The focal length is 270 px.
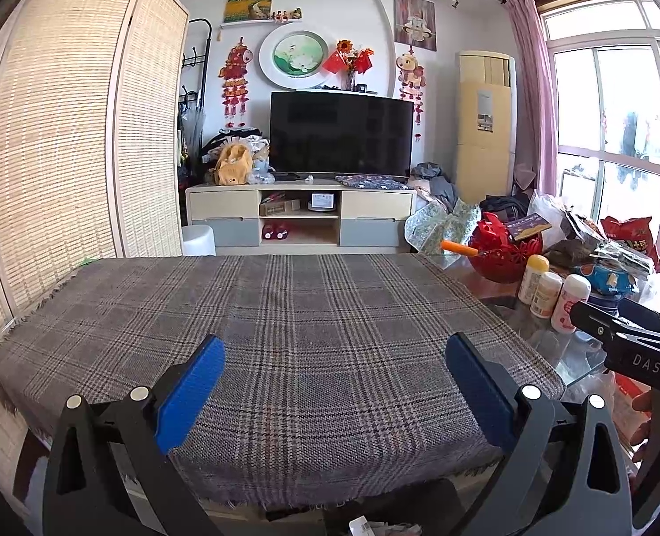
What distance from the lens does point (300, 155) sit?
184.4cm

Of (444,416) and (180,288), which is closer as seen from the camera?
(444,416)

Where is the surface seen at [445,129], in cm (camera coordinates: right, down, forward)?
(99.1, -118.3, 196.9)

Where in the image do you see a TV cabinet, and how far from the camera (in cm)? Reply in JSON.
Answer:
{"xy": [301, 217], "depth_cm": 167.2}

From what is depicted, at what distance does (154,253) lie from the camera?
0.958 meters

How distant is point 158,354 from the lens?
1.024 ft

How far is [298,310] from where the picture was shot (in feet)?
1.465

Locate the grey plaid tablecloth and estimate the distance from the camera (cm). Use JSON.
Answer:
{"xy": [274, 323], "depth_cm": 40.7}

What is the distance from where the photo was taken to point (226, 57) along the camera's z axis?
1579 millimetres

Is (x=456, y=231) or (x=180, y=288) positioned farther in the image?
(x=456, y=231)

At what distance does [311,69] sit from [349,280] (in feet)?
6.436

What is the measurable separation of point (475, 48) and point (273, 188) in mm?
2305

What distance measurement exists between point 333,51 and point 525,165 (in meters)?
1.748

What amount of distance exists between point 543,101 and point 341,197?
5.488 ft

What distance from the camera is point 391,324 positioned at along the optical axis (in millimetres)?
413

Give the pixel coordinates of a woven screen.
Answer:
(71,151)

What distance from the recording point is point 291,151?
182.7 cm

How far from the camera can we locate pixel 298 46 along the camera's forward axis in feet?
5.308

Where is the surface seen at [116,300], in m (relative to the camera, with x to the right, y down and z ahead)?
(-0.431, 0.068, 0.422)

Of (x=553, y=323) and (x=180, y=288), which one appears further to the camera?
(x=180, y=288)
